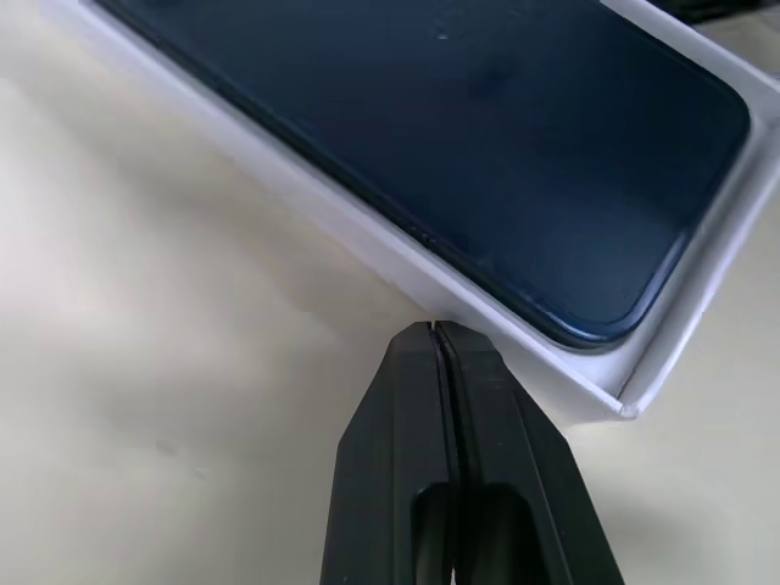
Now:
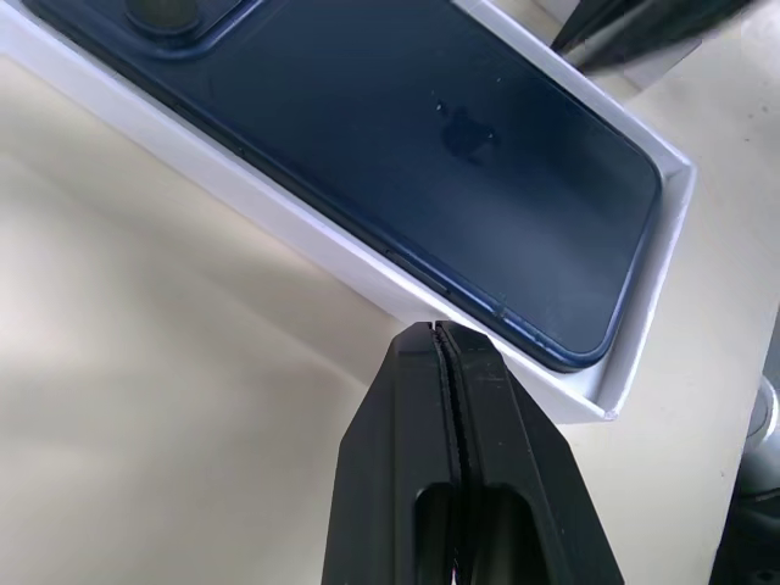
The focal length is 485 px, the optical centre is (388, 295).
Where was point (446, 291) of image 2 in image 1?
moved
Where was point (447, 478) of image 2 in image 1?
on the gripper
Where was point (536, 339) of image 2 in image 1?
moved
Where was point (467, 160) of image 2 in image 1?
moved
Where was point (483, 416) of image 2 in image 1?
on the gripper
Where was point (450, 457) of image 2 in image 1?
on the gripper
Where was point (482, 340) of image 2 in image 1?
on the gripper
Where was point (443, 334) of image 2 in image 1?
on the gripper
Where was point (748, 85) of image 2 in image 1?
out of view
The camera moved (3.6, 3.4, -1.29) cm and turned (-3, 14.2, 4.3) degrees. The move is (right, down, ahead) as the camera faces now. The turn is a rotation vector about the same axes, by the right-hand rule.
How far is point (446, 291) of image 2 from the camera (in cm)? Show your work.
Same point in image 1: it moved, so can't triangulate
Estimated depth ≈ 10.3 cm
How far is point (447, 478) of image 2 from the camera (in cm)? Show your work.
Same point in image 1: it moves with the camera, so can't triangulate
Estimated depth ≈ 5.8 cm
